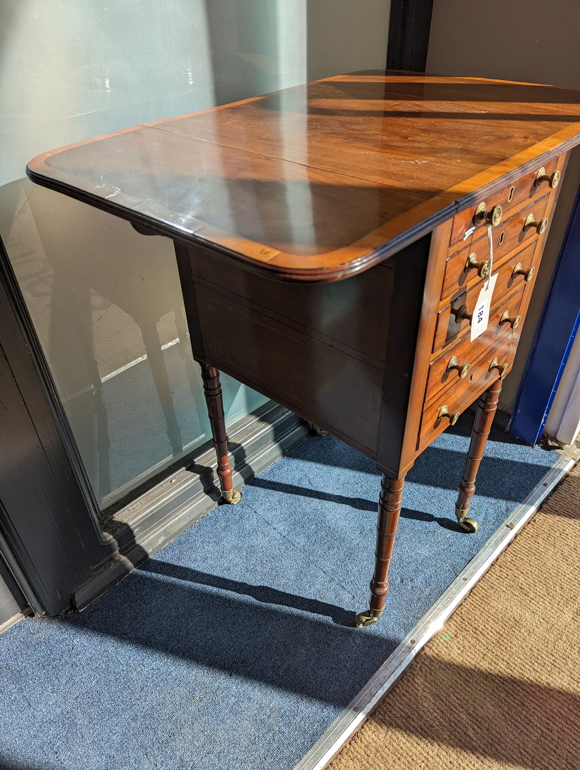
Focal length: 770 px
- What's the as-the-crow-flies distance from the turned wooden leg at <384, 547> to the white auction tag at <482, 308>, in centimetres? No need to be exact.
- 48 centimetres
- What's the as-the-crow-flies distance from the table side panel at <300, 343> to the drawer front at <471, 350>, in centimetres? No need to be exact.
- 29 centimetres
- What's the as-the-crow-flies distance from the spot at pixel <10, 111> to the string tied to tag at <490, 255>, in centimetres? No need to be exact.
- 81 centimetres
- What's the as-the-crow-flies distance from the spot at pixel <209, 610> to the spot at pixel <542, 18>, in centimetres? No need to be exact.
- 142 centimetres
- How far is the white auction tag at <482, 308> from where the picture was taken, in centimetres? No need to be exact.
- 127 centimetres
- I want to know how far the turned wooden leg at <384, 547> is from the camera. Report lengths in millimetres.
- 1424 millimetres
